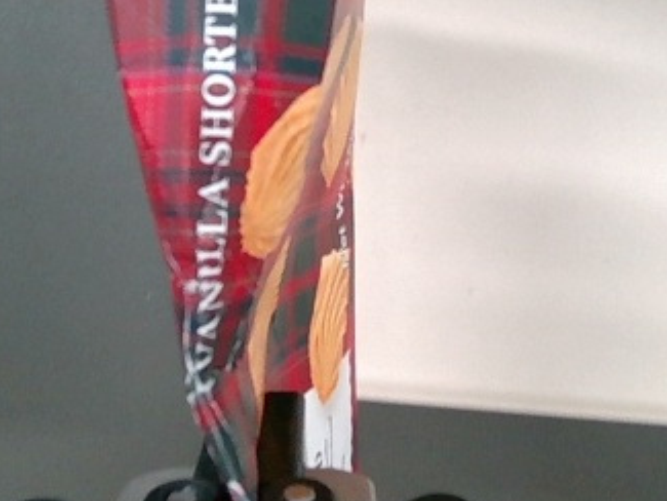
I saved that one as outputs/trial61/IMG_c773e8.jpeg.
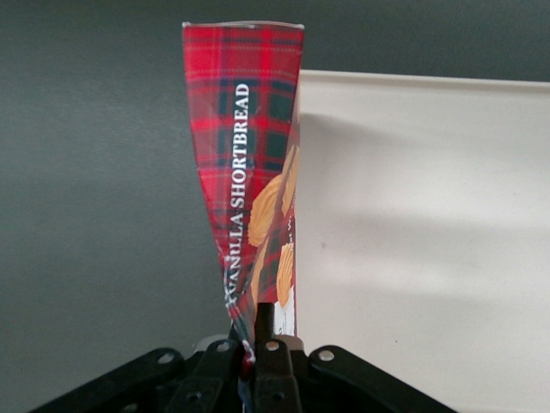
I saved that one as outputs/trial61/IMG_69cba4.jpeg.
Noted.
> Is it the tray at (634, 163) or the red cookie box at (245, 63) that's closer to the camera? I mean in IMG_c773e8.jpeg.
Between the tray at (634, 163) and the red cookie box at (245, 63), the lens is nearest to the red cookie box.
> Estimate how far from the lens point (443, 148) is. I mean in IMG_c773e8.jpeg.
In camera coordinates, point (443, 148) has a depth of 40.6 cm.
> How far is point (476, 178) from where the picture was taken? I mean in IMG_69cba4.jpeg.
Measured from the camera, point (476, 178) is 25.2 cm away.
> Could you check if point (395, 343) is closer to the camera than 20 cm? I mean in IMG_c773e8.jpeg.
No.
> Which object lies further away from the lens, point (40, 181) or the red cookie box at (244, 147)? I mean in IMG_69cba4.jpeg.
Measured from the camera, the farther of point (40, 181) and the red cookie box at (244, 147) is point (40, 181).
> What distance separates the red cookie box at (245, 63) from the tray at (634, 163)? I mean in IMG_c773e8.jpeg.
Straight-line distance, the red cookie box at (245, 63) to the tray at (634, 163): 34.5 cm.
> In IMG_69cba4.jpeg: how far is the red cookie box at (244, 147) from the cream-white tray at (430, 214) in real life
Measured point to point, the cream-white tray at (430, 214) and the red cookie box at (244, 147) are 19.5 cm apart.
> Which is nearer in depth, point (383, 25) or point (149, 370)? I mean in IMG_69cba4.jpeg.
Comparing how far point (383, 25) and point (149, 370) are from the camera, the nearer is point (149, 370).
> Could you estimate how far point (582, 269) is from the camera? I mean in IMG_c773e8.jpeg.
Looking through the camera, point (582, 269) is about 42.5 cm away.
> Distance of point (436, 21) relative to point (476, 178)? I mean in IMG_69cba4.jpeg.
The distance separating point (476, 178) and point (436, 21) is roughly 12.0 cm.
